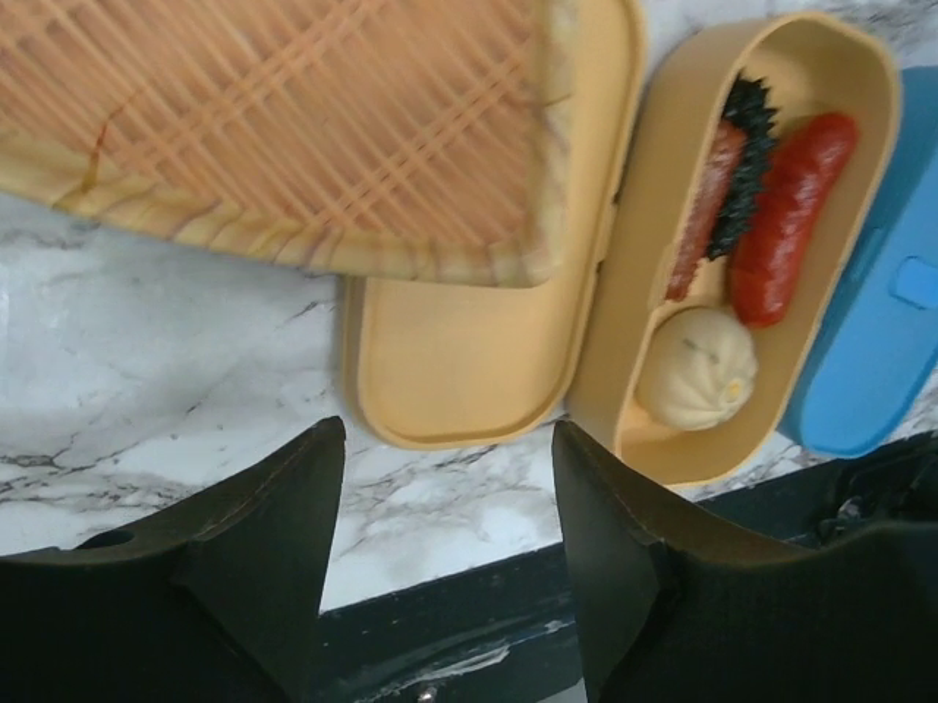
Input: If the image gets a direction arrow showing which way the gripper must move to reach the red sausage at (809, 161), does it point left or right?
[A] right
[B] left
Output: [A] right
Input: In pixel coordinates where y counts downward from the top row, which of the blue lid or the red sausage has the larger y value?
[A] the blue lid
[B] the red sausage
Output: [A] the blue lid
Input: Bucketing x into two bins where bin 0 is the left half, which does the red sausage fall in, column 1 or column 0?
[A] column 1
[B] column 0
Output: [A] column 1
